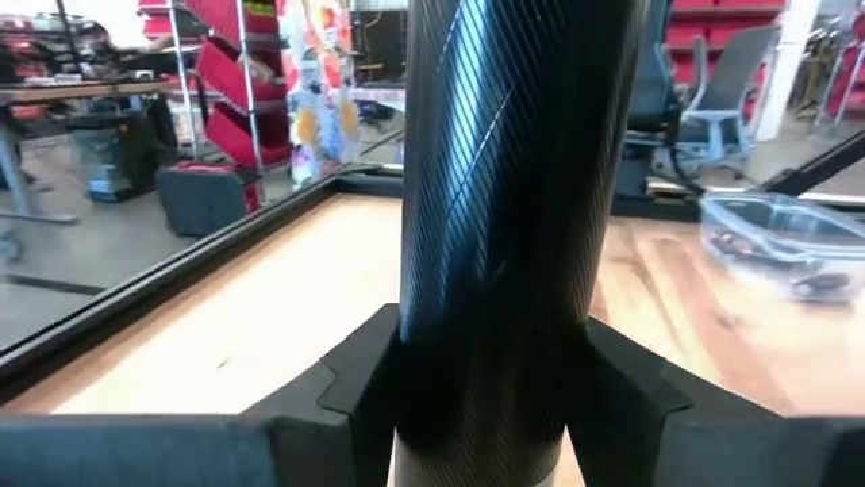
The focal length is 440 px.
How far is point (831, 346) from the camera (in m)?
0.289
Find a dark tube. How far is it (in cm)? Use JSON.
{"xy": [521, 62], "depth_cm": 6.3}
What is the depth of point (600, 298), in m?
0.352
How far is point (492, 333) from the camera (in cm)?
7.5
